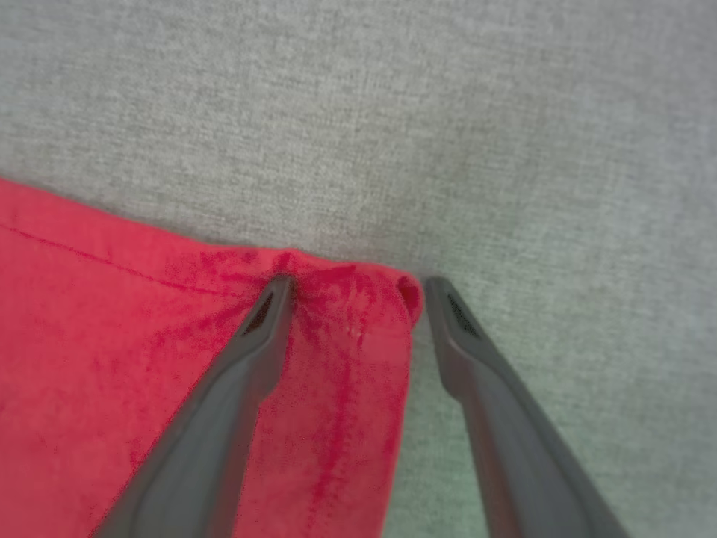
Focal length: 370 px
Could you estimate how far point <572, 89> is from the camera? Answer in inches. Approx. 3.8 inches
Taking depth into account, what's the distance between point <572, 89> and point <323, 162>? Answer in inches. Approx. 2.7 inches
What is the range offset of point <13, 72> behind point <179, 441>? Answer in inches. Approx. 1.2 inches
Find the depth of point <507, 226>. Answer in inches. Approx. 3.9 inches
